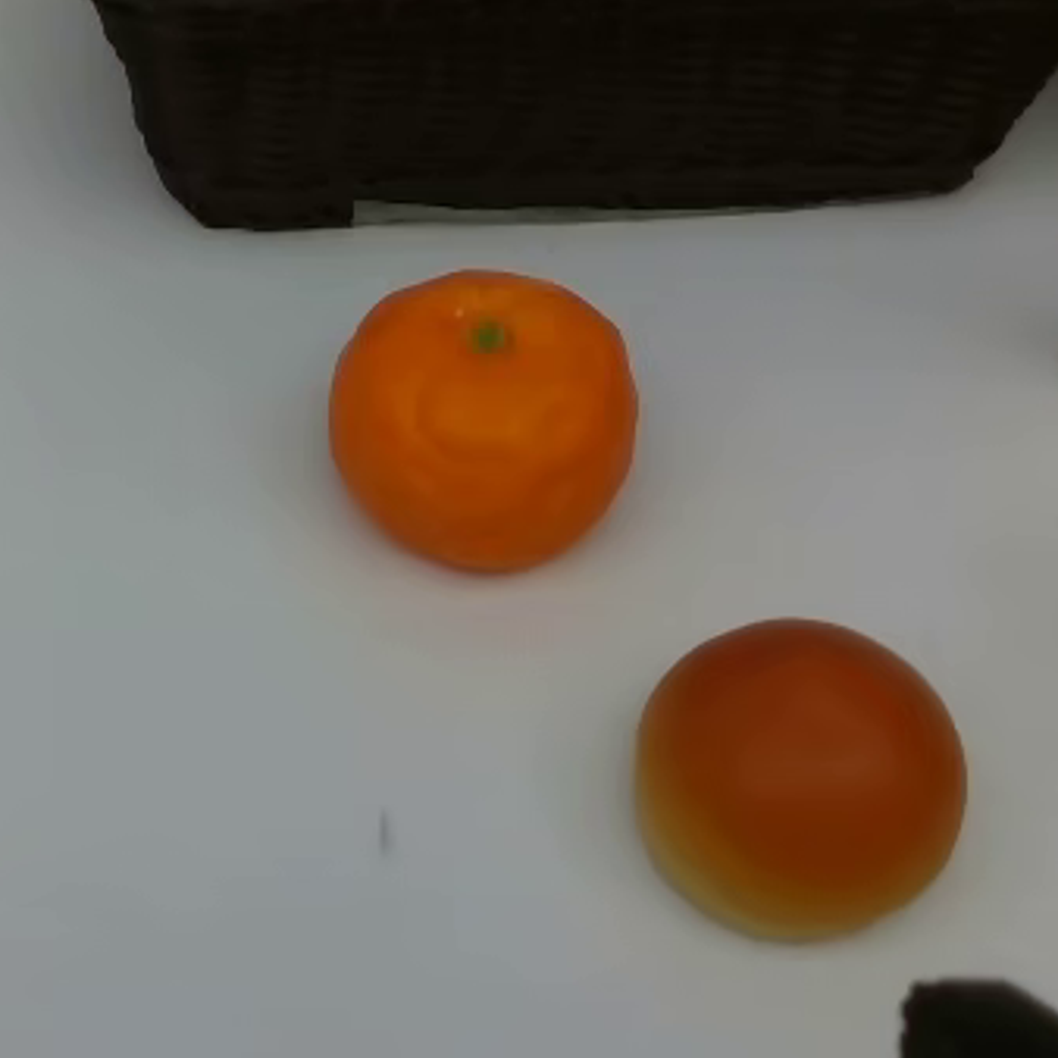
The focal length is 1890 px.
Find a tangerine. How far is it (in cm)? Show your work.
Location: (486, 414)
Opposite edges: (330, 424), (636, 424)
Size in the image = 636 - 330 = 306 px
Physical size ~ 6.8 cm
Distance from the camera = focal length * physical size / size in the image = 1890 * 6.8 / 306 = 42.0 cm
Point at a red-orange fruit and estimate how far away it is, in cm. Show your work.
Location: (806, 777)
Opposite edges: (636, 780), (965, 780)
Size in the image = 965 - 636 = 329 px
Physical size ~ 6.1 cm
Distance from the camera = focal length * physical size / size in the image = 1890 * 6.1 / 329 = 35.0 cm
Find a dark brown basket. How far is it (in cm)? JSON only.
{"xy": [596, 107], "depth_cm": 47.0}
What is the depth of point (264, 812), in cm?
39.7
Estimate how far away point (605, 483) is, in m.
0.419
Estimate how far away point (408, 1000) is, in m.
0.372
